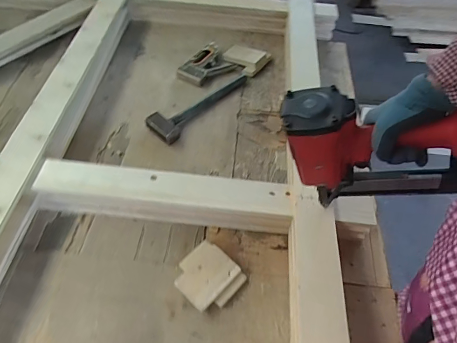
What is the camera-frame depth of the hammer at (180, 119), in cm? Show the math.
Edge pixels: (164, 141), (245, 74)
Physical size across the line of sight: about 27.0 cm
Apparent size = sqrt((245 - 164)^2 + (141 - 74)^2) = 105 px
Focal length: about 350 px
Distance from the camera = focal length * physical size / apparent size = 350 * 27.0 / 105 = 90.0 cm
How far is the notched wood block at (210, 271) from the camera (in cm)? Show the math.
Edge pixels: (186, 255), (229, 299)
Physical size across the line of sight: about 11.0 cm
Apparent size = sqrt((229 - 186)^2 + (299 - 255)^2) = 62 px
Distance from the camera = focal length * physical size / apparent size = 350 * 11.0 / 62 = 62.1 cm
